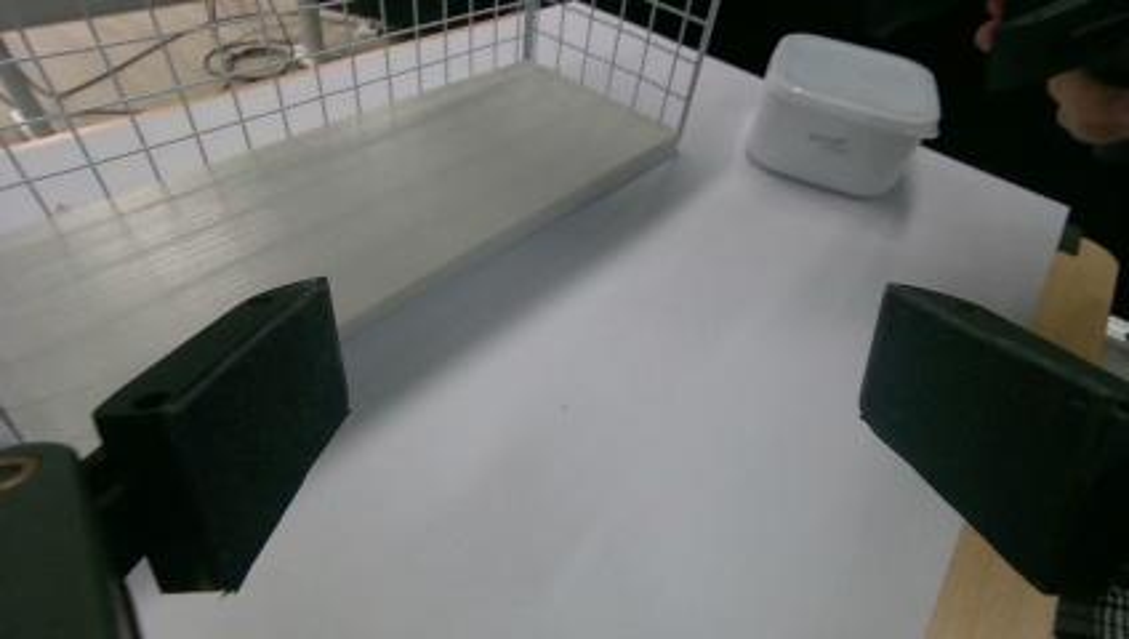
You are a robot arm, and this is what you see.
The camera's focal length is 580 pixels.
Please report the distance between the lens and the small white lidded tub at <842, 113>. The camera is separated from the small white lidded tub at <842, 113> by 37.1 cm.
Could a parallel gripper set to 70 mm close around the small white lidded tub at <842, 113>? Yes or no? no
